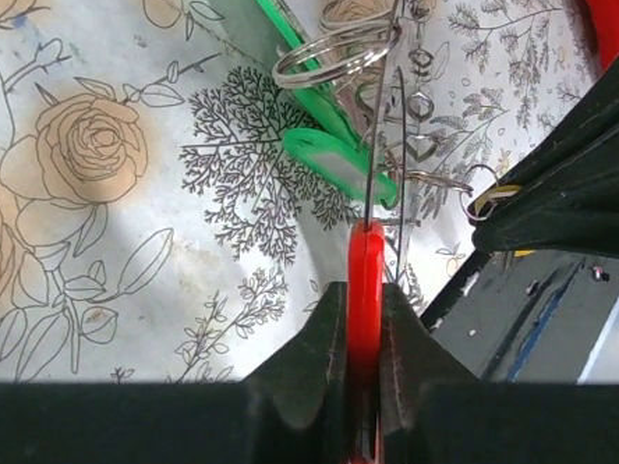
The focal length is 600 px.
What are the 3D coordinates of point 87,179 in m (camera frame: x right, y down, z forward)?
(-0.051, -0.013, 0.146)

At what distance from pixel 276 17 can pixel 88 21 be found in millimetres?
55

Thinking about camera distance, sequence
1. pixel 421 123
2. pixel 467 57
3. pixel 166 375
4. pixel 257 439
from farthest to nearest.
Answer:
pixel 467 57 > pixel 421 123 > pixel 166 375 > pixel 257 439

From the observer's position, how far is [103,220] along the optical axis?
0.490ft

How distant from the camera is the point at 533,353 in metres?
0.30

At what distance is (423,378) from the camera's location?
3.33 inches

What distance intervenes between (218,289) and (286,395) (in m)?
0.10

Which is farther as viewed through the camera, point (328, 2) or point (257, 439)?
point (328, 2)

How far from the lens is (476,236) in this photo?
0.698 ft

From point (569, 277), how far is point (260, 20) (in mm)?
241

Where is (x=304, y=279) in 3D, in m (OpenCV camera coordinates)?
(-0.001, 0.015, 0.194)

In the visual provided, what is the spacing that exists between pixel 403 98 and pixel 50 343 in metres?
0.14

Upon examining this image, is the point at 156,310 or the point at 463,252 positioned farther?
the point at 463,252

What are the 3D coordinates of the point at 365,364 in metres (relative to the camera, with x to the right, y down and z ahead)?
(0.010, 0.023, 0.103)

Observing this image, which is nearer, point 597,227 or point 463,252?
point 597,227

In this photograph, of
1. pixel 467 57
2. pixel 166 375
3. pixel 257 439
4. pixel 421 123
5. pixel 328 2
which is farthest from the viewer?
pixel 467 57

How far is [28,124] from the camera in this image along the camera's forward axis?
0.14 metres

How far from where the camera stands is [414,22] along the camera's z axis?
9.05 inches

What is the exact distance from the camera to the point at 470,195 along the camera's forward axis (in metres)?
0.26

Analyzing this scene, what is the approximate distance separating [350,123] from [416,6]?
81mm

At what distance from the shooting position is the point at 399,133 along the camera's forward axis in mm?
223

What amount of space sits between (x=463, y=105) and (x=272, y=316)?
13.3 cm

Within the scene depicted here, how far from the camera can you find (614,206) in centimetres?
18.6
